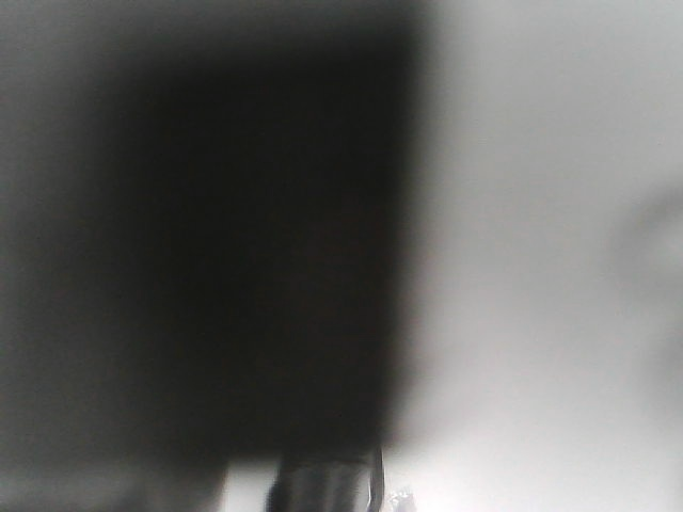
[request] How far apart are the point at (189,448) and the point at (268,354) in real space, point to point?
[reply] 13.9 centimeters
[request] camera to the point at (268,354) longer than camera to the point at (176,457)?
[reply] yes
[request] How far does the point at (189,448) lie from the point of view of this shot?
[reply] 7.6 centimeters
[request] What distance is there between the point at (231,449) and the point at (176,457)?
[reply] 0.9 centimeters
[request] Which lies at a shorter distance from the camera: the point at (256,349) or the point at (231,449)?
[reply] the point at (231,449)
